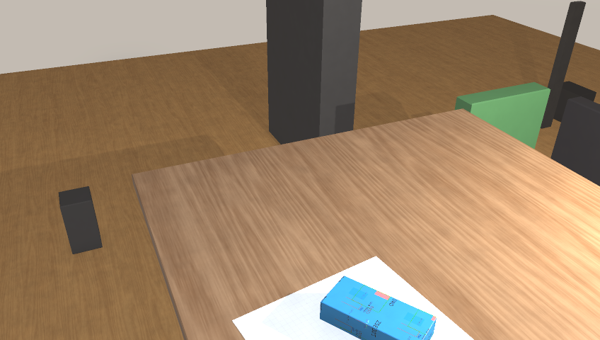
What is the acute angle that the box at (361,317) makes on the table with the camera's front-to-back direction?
around 56 deg

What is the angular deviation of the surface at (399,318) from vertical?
around 90 deg

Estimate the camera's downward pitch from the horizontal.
around 31 deg

